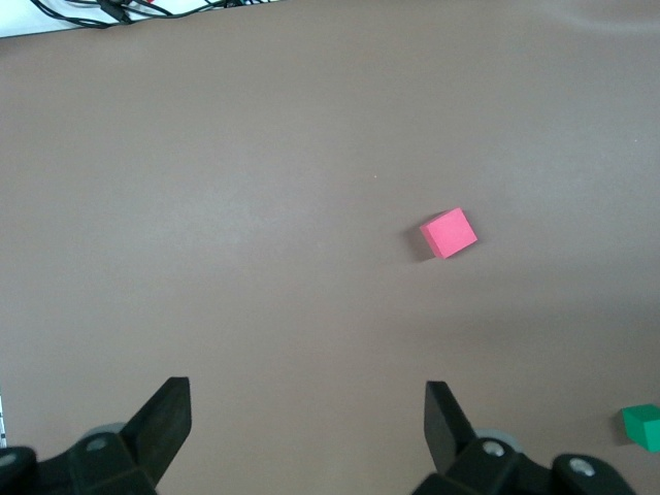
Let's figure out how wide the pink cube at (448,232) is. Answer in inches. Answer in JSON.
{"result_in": 2.6}

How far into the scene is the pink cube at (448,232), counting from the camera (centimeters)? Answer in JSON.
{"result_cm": 61.8}

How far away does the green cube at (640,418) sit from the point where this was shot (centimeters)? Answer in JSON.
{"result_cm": 64.0}

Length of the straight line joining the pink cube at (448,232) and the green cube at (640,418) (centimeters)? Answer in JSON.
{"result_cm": 43.7}

